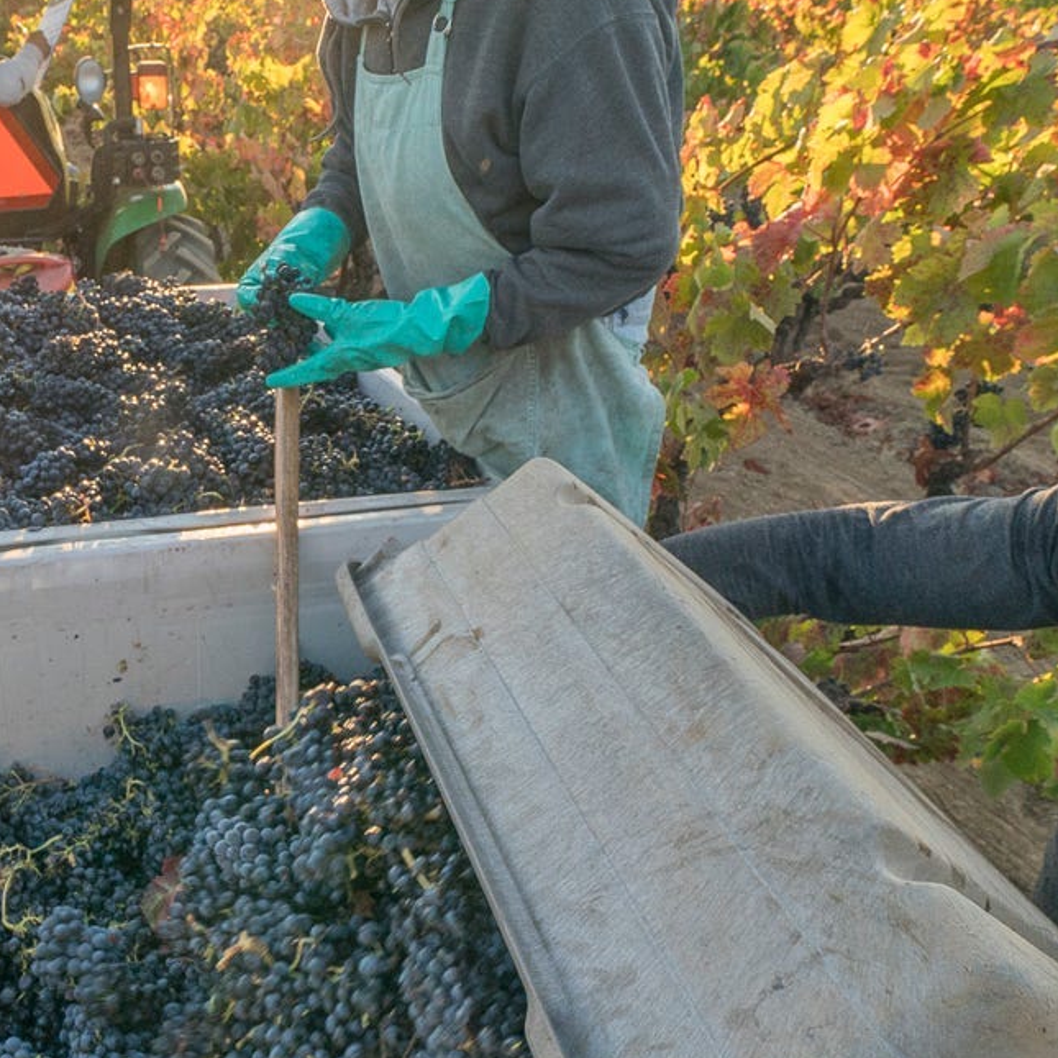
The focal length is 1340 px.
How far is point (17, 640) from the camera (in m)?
1.506
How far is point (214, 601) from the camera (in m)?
1.554
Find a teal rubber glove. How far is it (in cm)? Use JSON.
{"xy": [387, 330], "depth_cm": 156.1}
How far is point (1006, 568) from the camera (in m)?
1.252
